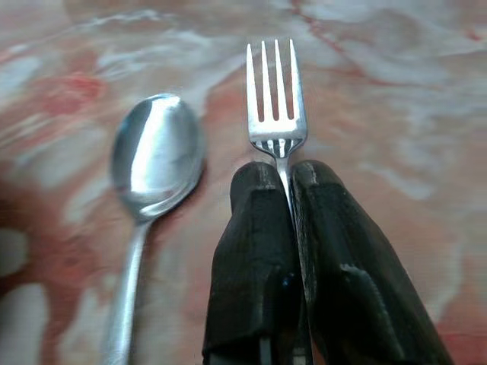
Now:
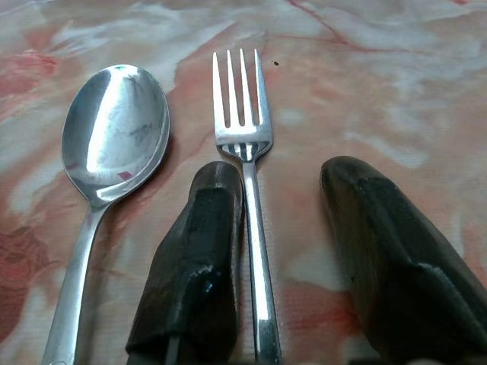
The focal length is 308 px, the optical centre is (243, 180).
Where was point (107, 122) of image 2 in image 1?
[150, 145]
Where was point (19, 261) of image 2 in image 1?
[74, 264]
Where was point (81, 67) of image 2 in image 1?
[122, 90]
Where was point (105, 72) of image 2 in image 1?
[148, 101]
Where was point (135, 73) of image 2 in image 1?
[175, 104]
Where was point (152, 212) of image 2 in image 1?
[186, 228]
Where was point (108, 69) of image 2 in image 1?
[150, 98]
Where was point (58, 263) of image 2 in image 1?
[108, 268]
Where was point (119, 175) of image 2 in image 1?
[160, 193]
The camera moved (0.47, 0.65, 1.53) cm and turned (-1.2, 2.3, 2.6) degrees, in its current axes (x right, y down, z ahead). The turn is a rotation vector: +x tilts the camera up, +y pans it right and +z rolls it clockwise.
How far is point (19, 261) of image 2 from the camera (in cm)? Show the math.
Same point in image 1: (74, 264)
Lens distortion: small
Without the rotation = (74, 264) rotated by (1.2, -2.3, -2.6) degrees = (63, 267)
Parallax in x = 63 − 19 = 44 px
Pixels from centre = 63 − 243 = -180 px
Depth = (focal length × move right − pixels from centre × move ahead) ÷ parallax = (308 × 0.47 − (-180) × 1.53) ÷ 44 = (144.76 − (-275.4)) ÷ 44 = 420.16 ÷ 44 = 9.5 cm
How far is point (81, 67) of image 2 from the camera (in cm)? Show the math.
Same point in image 1: (122, 90)
Lens distortion: small
Without the rotation = (122, 90) rotated by (1.2, -2.3, -2.6) degrees = (102, 87)
Parallax in x = 102 − 81 = 21 px
Pixels from centre = 102 − 243 = -141 px
Depth = (focal length × move right − pixels from centre × move ahead) ÷ parallax = (308 × 0.47 − (-141) × 1.53) ÷ 21 = (144.76 − (-215.73)) ÷ 21 = 360.49 ÷ 21 = 17.2 cm
